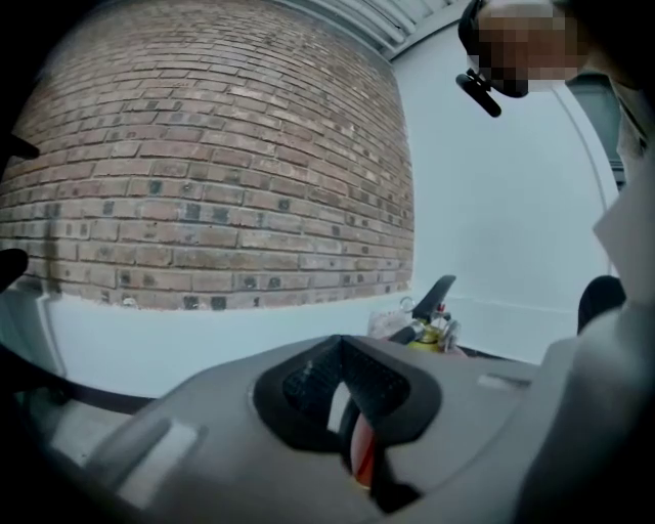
the point at [388, 305] depth from viewpoint: 0.70 m
the point at [472, 213] depth from viewpoint: 0.58 m
the point at [271, 265] depth from viewpoint: 0.42 m
the point at [372, 226] depth from viewpoint: 0.63 m
the point at [348, 275] depth from viewpoint: 0.57 m
the point at [242, 190] depth from viewpoint: 0.36 m
